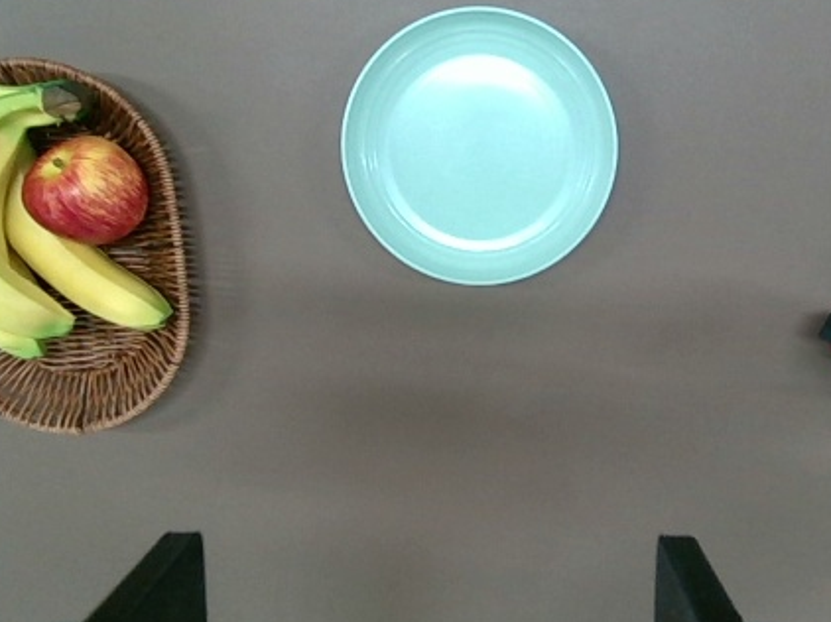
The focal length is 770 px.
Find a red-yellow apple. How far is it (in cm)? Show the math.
Position in the image: (87, 193)
Edge pixels: (47, 151), (129, 234)
Size in the image = sqrt((129 - 47)**2 + (234 - 151)**2) = 117 px
Actual size ~ 7.5 cm
Distance from the camera = focal length * actual size / size in the image = 770 * 7.5 / 117 = 49.4 cm
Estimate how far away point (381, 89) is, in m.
0.551
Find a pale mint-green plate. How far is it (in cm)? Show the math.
Position in the image: (481, 136)
Edge pixels: (417, 22), (541, 270)
Size in the image = sqrt((541 - 417)**2 + (270 - 22)**2) = 277 px
Actual size ~ 19.9 cm
Distance from the camera = focal length * actual size / size in the image = 770 * 19.9 / 277 = 55.3 cm
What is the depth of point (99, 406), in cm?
59.4
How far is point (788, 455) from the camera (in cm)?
60.8
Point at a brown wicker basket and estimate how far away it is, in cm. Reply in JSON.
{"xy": [105, 373], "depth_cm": 60.0}
